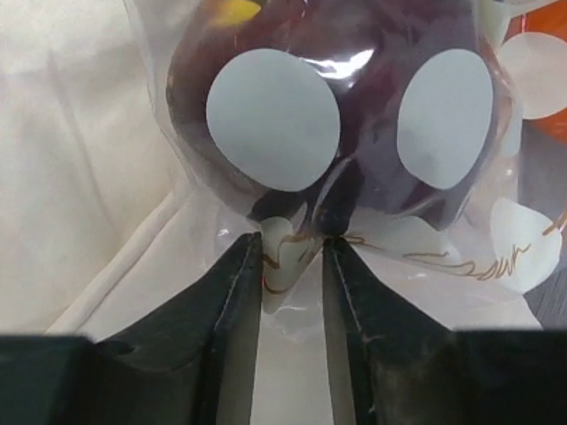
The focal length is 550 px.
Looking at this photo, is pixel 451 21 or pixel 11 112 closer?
pixel 451 21

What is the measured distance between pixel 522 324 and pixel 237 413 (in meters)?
0.16

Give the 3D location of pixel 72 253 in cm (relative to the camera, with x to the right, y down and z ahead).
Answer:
(-6.5, 1.2, 17.3)

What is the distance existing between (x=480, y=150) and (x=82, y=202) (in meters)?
0.12

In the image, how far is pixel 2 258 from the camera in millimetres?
166

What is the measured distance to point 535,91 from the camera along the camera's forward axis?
0.544 feet

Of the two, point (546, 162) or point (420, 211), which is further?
point (546, 162)

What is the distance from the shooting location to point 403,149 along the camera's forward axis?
0.381 feet

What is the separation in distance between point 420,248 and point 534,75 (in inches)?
2.78

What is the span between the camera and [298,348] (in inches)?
7.69

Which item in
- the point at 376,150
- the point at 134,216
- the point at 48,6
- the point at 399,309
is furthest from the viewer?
the point at 134,216

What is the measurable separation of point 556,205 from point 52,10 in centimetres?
16.1

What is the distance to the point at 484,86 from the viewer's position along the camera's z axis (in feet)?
0.39

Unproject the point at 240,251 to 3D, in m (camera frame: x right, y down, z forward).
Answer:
(-0.010, 0.009, 0.131)

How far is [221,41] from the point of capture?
0.11 m

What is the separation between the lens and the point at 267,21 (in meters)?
0.11

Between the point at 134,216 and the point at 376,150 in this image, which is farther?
the point at 134,216

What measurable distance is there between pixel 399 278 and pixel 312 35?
10.5 cm

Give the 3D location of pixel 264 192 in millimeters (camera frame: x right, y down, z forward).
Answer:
(-4, -4, 119)

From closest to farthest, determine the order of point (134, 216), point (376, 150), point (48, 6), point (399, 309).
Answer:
1. point (399, 309)
2. point (376, 150)
3. point (48, 6)
4. point (134, 216)

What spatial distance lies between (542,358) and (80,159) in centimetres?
15.9

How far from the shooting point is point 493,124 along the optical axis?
123 millimetres

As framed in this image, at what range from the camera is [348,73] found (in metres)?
0.11
